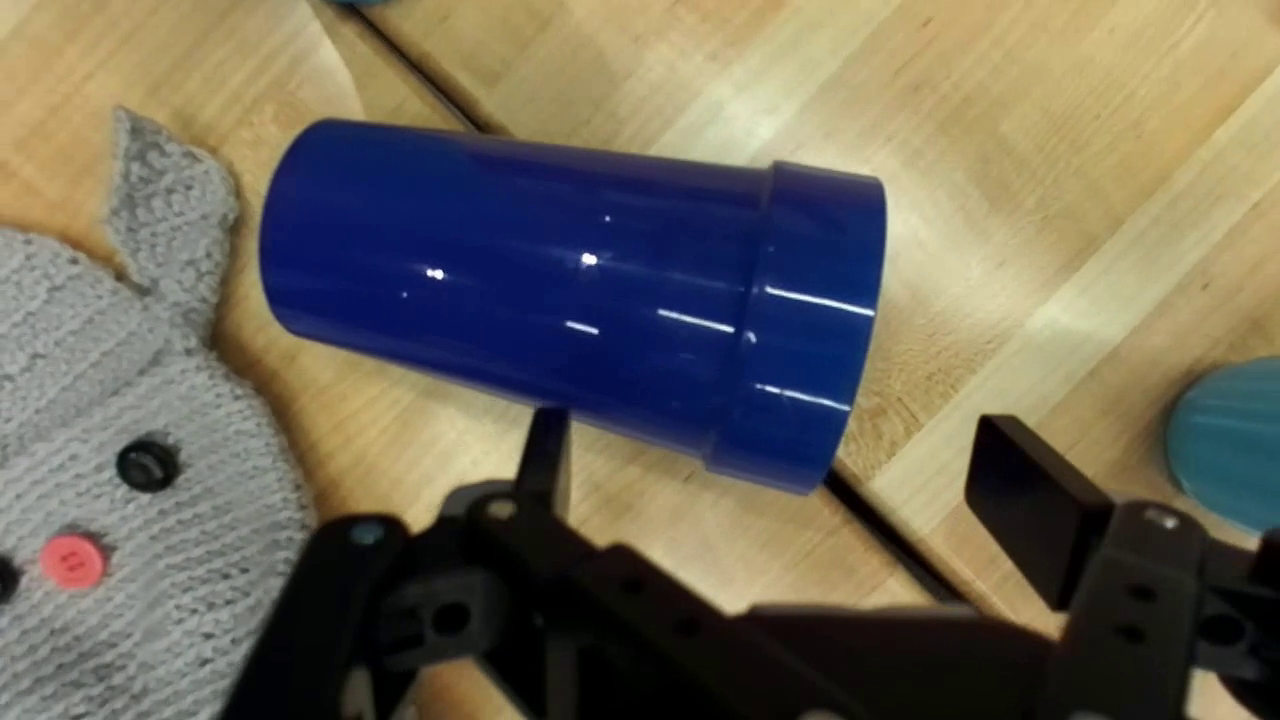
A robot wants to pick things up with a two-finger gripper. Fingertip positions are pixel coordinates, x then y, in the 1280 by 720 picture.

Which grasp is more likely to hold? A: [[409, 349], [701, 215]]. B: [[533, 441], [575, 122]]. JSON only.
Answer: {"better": "B", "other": "too_narrow"}

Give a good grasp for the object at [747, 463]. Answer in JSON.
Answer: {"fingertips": [[525, 441], [576, 123]]}

